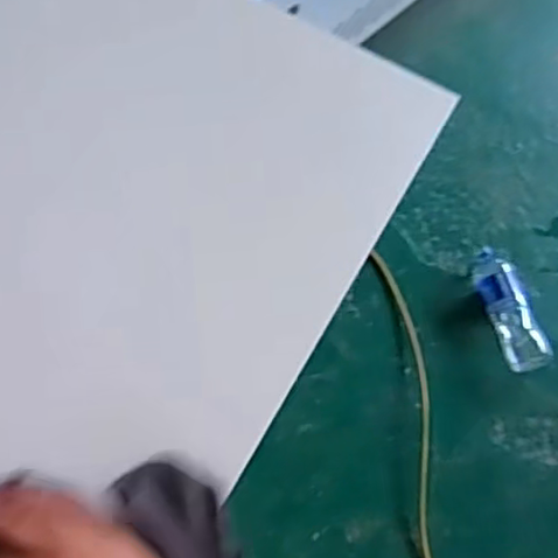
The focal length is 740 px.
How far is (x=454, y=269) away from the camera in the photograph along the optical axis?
1781 mm

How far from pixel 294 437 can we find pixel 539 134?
1.054 meters

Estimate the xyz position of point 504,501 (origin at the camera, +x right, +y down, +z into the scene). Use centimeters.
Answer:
(45.4, 46.1, 157.0)

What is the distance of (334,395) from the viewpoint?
1595 millimetres

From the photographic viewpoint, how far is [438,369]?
1705 millimetres

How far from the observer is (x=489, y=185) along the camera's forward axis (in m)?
1.934

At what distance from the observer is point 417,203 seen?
1846 mm

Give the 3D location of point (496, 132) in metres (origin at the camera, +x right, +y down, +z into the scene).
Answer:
(0.535, -0.362, 1.979)

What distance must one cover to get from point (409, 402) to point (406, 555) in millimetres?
314

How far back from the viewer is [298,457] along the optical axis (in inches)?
59.75

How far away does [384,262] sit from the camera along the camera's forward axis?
1767 millimetres

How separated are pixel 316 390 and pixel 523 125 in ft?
3.004

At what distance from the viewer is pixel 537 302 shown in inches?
71.73

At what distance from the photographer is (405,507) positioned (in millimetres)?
1526

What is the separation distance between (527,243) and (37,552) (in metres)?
1.605

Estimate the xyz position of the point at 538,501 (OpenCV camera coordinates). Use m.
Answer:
(0.524, 0.463, 1.584)

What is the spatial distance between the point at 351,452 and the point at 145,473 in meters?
1.075

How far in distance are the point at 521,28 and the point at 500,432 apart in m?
1.227
